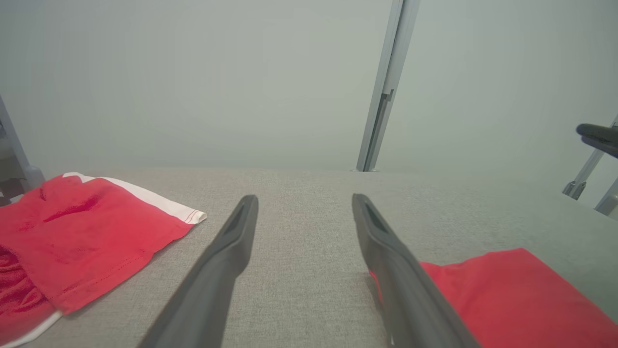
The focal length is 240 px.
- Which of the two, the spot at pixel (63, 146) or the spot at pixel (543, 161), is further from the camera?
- The spot at pixel (543, 161).
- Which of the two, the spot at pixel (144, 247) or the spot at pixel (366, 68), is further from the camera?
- The spot at pixel (366, 68).
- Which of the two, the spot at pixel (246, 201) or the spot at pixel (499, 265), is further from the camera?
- The spot at pixel (499, 265).
